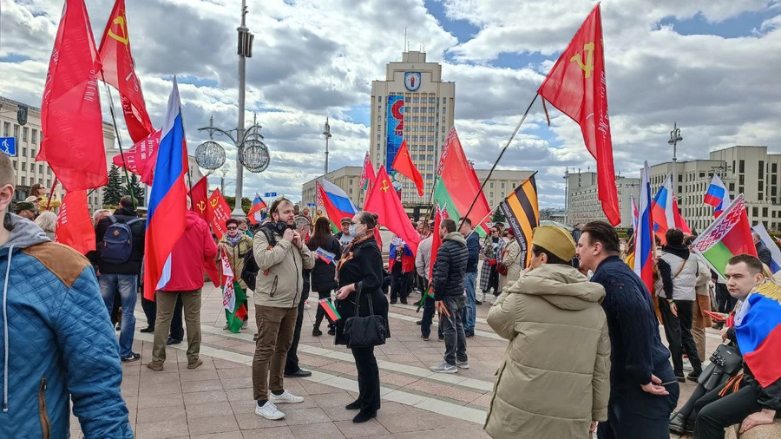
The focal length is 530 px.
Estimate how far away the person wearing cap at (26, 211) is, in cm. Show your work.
Endpoints: (14, 211), (36, 211)
Real size ≈ 30.0 cm
Apparent size = 36 - 14 = 22 px
Depth = focal length · real size / apparent size = 530 · 30.0 / 22 = 722.7 cm
